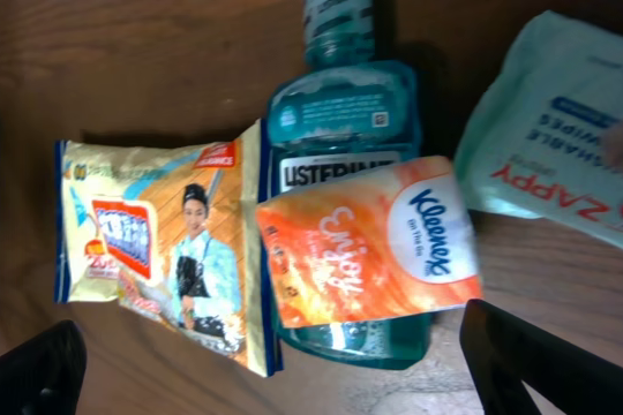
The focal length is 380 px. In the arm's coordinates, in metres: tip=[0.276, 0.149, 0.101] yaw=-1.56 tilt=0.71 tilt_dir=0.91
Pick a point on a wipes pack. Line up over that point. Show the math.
Wipes pack: pixel (545, 156)
Going straight down, the gripper lands at: (337, 299)
Offset right in the picture ~ 0.063 m
Offset up in the picture ~ 0.051 m
Picture right, in the arm's axes = (cos(yaw), sin(yaw)) = (cos(-1.56), sin(-1.56)) = (0.011, -1.000)
Picture up, in the arm's axes = (-sin(yaw), cos(yaw)) = (1.000, 0.011)
Move = offset right * picture right + offset up * picture up = 0.063 * (0.011, -1.000) + 0.051 * (1.000, 0.011) = (0.052, -0.062) m
Target = tip + move = (0.276, 0.149) + (0.052, -0.062) = (0.328, 0.087) m
Distance to move = sqrt(0.052**2 + (-0.062)**2) = 0.081 m
Already lined up (within 0.02 m)? 0.081 >= 0.02, so no
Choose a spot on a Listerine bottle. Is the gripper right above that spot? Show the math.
Listerine bottle: pixel (342, 117)
Going straight down, the gripper lands at: (337, 299)
Offset right in the picture ~ -0.006 m
Offset up in the picture ~ 0.071 m
Picture right, in the arm's axes = (cos(yaw), sin(yaw)) = (cos(-1.56), sin(-1.56)) = (0.011, -1.000)
Picture up, in the arm's axes = (-sin(yaw), cos(yaw)) = (1.000, 0.011)
Move = offset right * picture right + offset up * picture up = -0.006 * (0.011, -1.000) + 0.071 * (1.000, 0.011) = (0.071, 0.007) m
Target = tip + move = (0.276, 0.149) + (0.071, 0.007) = (0.347, 0.156) m
Distance to move = sqrt(0.071**2 + 0.007**2) = 0.071 m
Lined up (within 0.02 m)? 0.071 >= 0.02, so no
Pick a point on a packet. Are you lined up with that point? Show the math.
Packet: pixel (368, 234)
Going straight down, the gripper lands at: (337, 299)
Offset right in the picture ~ 0.012 m
Offset up in the picture ~ 0.025 m
Picture right, in the arm's axes = (cos(yaw), sin(yaw)) = (cos(-1.56), sin(-1.56)) = (0.011, -1.000)
Picture up, in the arm's axes = (-sin(yaw), cos(yaw)) = (1.000, 0.011)
Move = offset right * picture right + offset up * picture up = 0.012 * (0.011, -1.000) + 0.025 * (1.000, 0.011) = (0.025, -0.012) m
Target = tip + move = (0.276, 0.149) + (0.025, -0.012) = (0.301, 0.137) m
Distance to move = sqrt(0.025**2 + (-0.012)**2) = 0.028 m
Lined up (within 0.02 m)? 0.028 >= 0.02, so no
